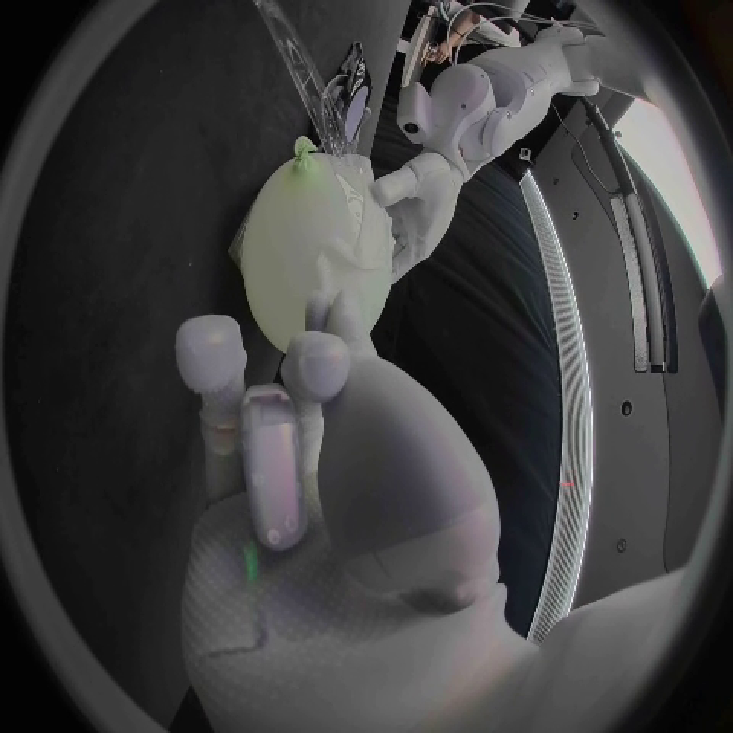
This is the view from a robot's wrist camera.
Please identify which of the spot at (434, 184) and the spot at (269, 300) is nearest the camera.
the spot at (269, 300)
Please identify which of the spot at (429, 190) and the spot at (451, 397) is nearest the camera.
the spot at (429, 190)
Please identify which of the spot at (431, 300) and the spot at (431, 162) is nearest the camera.
the spot at (431, 162)
If I'm looking through this camera, how far away is the spot at (516, 515)?
about 781mm
